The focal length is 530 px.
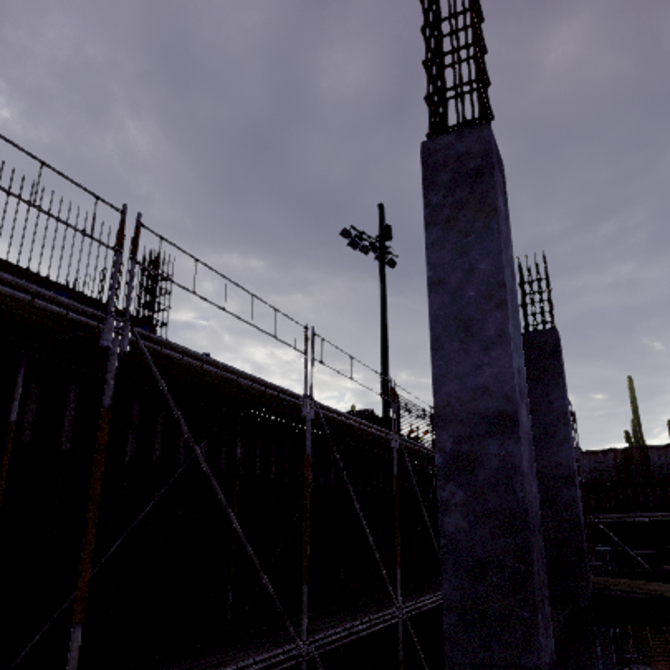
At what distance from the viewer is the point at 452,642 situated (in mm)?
3184

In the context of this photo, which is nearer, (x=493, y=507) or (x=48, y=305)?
(x=493, y=507)

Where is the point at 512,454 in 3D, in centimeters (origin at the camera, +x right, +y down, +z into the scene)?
(120, 80, 339)

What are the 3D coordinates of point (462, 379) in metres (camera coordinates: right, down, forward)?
(0.94, 0.33, 3.73)

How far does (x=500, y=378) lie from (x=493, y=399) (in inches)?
6.3

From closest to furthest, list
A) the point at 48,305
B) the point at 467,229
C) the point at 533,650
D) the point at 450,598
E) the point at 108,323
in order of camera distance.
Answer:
1. the point at 533,650
2. the point at 450,598
3. the point at 467,229
4. the point at 48,305
5. the point at 108,323

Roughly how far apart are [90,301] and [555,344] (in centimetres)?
1123

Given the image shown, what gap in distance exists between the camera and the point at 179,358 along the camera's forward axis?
6.91 m

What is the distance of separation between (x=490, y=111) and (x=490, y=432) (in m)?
3.07

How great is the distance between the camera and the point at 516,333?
157 inches

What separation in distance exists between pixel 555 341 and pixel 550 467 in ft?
6.74

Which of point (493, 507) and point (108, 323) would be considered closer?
point (493, 507)

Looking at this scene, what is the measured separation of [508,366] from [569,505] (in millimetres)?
5062

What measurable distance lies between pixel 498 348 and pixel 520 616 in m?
1.76

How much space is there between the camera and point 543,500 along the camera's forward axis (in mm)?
7633

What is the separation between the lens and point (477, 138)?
14.2 feet

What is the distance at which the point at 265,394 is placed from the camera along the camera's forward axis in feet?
30.3

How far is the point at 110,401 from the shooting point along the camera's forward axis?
587cm

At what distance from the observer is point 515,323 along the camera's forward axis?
3.98 metres

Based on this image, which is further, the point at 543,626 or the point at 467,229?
the point at 467,229

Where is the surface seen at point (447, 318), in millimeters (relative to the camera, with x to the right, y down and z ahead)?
(872, -117, 3946)

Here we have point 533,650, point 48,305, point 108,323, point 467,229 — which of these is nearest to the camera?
point 533,650

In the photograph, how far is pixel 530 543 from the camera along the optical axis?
3149 millimetres
